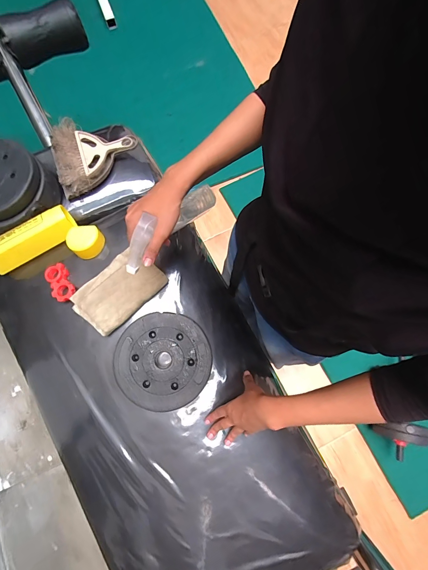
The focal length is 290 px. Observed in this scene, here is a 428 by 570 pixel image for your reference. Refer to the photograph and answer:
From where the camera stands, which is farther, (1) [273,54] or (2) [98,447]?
(1) [273,54]

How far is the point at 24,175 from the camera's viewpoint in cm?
55.7

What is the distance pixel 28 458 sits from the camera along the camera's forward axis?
3.402ft

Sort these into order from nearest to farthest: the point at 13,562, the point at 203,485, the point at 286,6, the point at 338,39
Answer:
the point at 338,39 < the point at 203,485 < the point at 13,562 < the point at 286,6

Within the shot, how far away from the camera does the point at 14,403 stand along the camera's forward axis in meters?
1.088

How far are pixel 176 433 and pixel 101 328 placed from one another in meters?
0.242

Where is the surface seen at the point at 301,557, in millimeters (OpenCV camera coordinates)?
(161, 499, 525)

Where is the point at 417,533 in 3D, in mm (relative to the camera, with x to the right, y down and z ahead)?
(742, 906, 1045)

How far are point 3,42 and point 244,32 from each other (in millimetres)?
1166

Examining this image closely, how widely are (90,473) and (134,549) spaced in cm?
14.8

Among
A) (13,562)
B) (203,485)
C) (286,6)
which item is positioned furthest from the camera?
(286,6)

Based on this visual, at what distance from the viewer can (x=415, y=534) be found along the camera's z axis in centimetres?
104.7

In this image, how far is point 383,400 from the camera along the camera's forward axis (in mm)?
349

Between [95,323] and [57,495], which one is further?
[57,495]

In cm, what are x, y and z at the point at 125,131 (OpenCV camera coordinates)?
(-23.8, -41.4, 77.2)

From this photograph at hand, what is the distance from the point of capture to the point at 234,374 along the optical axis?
56.5 cm

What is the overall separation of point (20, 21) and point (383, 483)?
1.933 metres

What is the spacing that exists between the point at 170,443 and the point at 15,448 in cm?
87.8

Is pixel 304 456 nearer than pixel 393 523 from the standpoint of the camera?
Yes

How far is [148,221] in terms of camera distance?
0.395 metres

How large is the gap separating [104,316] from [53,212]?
241 mm

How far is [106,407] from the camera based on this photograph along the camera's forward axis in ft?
1.772

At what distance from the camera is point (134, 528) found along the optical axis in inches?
20.04
